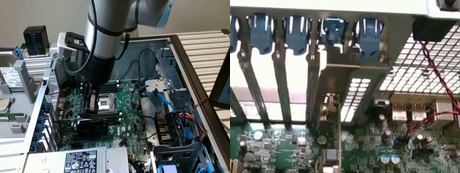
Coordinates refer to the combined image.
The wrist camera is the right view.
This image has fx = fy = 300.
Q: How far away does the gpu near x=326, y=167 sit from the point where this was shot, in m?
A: about 0.194 m
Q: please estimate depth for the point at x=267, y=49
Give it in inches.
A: about 6.6 in
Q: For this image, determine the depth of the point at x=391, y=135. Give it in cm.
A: about 27.1 cm
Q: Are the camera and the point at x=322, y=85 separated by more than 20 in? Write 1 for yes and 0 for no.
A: 0
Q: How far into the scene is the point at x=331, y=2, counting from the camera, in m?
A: about 0.142 m
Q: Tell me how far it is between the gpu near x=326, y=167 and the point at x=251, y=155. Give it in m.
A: about 0.091 m
